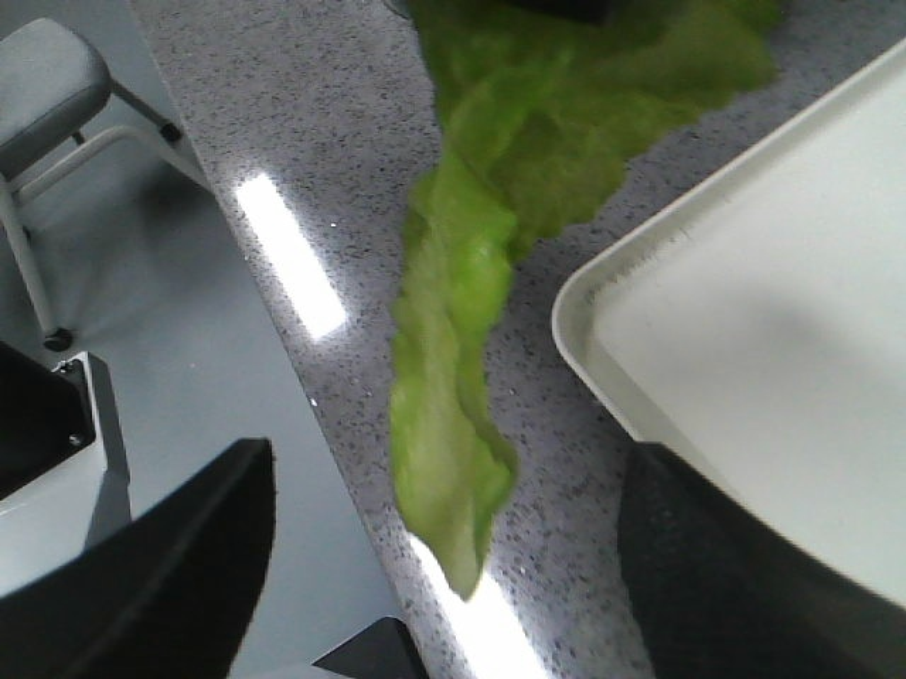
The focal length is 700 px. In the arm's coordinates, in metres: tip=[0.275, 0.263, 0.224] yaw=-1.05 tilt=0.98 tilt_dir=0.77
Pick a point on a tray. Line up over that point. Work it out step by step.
Tray: pixel (734, 331)
Spot straight below the gripper: (485, 524)
Gap right in the picture ≈ 0.068 m
Gap up in the picture ≈ 0.113 m
Picture right, in the arm's axes = (cos(yaw), sin(yaw)) = (cos(-1.05), sin(-1.05)) = (0.498, -0.867)
Picture up, in the arm's axes = (-sin(yaw), cos(yaw)) = (0.867, 0.498)
Move = gap right × picture right + gap up × picture up = 0.068 × (0.498, -0.867) + 0.113 × (0.867, 0.498) = (0.132, -0.003) m
Target = tip + move = (0.275, 0.263) + (0.132, -0.003) = (0.407, 0.260) m
Distance to move = √(0.132² + (-0.003)²) = 0.132 m
Lined up before the move (within 0.02 m)? 0.132 ≥ 0.02, so no
